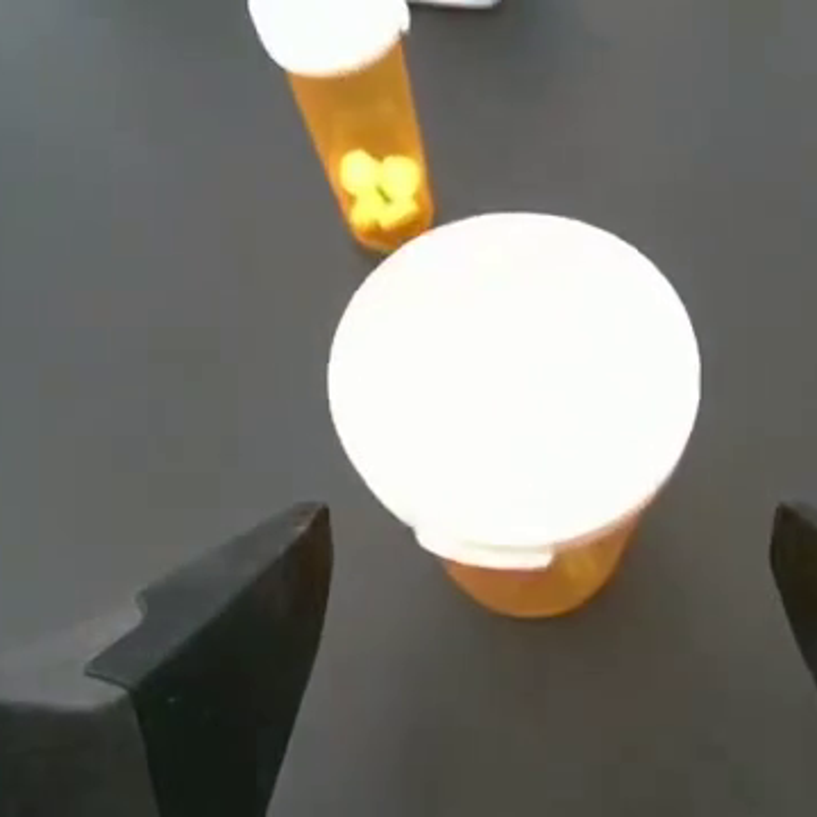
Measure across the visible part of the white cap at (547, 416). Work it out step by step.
True size ≈ 4.8 cm
Edge pixels: (389, 258), (642, 512)
Apparent size = √((642 − 389)² + (512 − 258)²) = 359 px
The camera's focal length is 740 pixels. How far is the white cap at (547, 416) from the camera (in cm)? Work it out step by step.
Distance = focal length × true size ÷ apparent size = 740 × 4.8 ÷ 359 = 9.9 cm
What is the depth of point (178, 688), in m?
0.065
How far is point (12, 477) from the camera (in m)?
0.170
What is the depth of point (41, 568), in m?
0.160
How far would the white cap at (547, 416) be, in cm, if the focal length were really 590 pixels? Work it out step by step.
Distance = focal length × true size ÷ apparent size = 590 × 4.8 ÷ 359 = 7.9 cm
